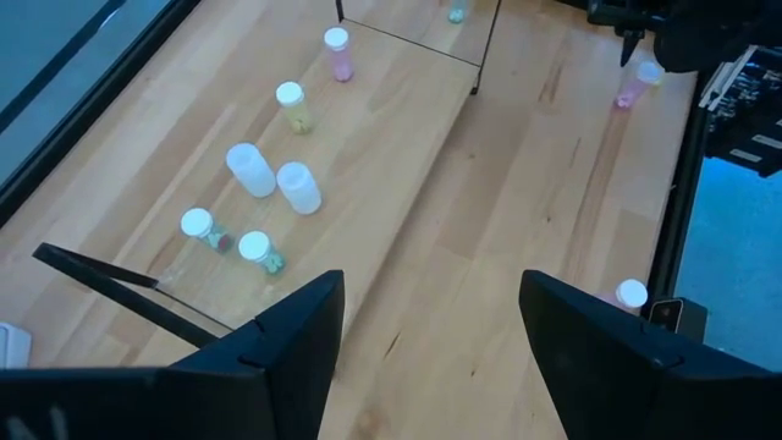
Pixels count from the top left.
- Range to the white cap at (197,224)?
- 14.1 in
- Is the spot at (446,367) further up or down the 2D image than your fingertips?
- down
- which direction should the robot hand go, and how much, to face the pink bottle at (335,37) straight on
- left: 3.0 in, up: 4.0 in
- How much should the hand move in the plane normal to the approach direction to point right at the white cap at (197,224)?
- left: 7.5 in, down: 2.7 in
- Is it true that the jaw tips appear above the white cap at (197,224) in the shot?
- no
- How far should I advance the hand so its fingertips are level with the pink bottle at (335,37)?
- 15.1 in
